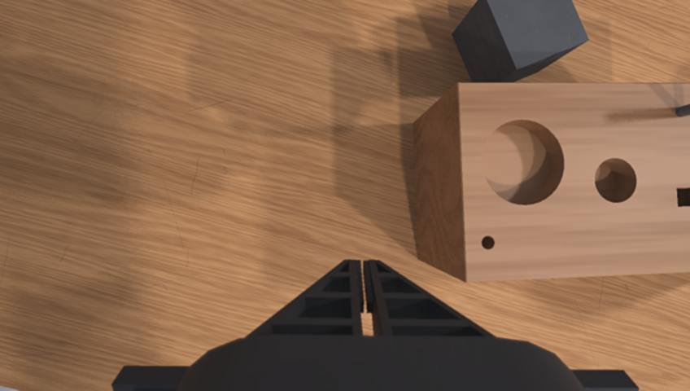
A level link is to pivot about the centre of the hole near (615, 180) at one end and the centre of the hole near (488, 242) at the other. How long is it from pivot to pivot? 7.2 cm
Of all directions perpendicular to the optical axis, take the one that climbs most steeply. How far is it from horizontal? 5 degrees
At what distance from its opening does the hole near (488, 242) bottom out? 0.8 cm
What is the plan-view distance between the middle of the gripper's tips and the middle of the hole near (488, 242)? 6.2 cm
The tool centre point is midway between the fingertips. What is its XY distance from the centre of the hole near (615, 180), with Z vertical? 13.2 cm
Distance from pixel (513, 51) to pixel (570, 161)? 7.5 cm
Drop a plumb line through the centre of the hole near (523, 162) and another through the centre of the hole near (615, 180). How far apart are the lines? 4.8 cm
